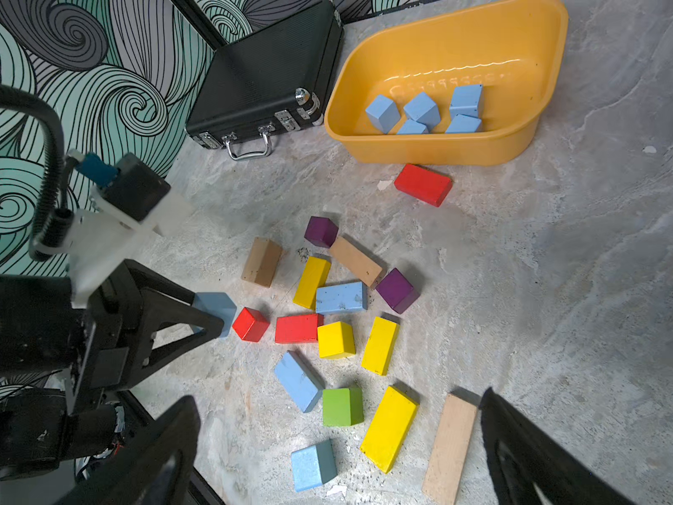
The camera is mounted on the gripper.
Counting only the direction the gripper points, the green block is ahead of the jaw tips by 12.1 centimeters.
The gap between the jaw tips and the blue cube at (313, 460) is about 21.8 centimeters.
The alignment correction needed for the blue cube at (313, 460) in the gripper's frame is 1.9 centimeters left and 19.6 centimeters down.
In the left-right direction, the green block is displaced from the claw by 0.7 centimeters right.
